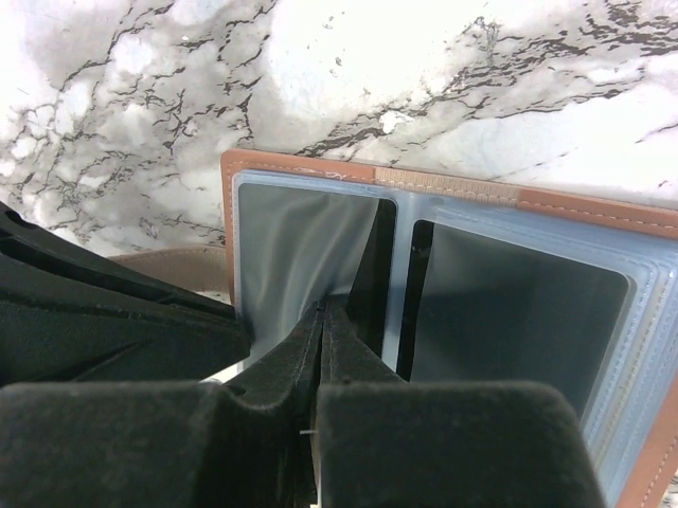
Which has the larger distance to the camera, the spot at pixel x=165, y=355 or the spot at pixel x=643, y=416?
the spot at pixel x=165, y=355

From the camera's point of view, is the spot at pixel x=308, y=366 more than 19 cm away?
no

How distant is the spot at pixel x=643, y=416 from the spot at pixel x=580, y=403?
1.7 cm

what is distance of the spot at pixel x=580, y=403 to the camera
11.2 cm

